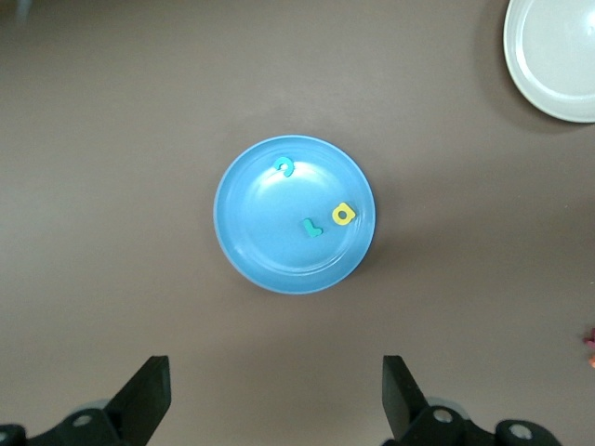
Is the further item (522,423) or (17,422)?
(17,422)

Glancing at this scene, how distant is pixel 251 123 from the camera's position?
44.3 centimetres

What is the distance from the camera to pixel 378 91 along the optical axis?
1.388 ft

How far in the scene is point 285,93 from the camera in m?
0.432

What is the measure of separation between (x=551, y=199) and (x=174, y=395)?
58.1cm

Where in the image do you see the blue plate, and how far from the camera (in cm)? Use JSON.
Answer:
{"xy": [244, 245], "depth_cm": 46.6}

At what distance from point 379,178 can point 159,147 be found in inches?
11.10

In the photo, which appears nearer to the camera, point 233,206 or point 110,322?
point 233,206

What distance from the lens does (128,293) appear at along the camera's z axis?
0.509m

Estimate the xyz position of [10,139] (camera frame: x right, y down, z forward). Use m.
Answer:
(-0.385, -0.116, 0.475)

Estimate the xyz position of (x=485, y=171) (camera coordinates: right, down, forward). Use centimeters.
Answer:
(22.4, -6.7, 43.2)

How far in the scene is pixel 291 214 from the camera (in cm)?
45.8

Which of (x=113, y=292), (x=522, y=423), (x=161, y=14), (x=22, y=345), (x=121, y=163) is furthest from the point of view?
(x=22, y=345)

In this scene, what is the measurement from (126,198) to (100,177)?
43 mm

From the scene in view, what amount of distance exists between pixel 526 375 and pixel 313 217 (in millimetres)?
361

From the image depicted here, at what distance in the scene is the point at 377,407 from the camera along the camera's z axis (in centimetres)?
51.3

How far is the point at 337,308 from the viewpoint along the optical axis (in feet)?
1.594

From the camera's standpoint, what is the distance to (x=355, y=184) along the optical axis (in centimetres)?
43.4
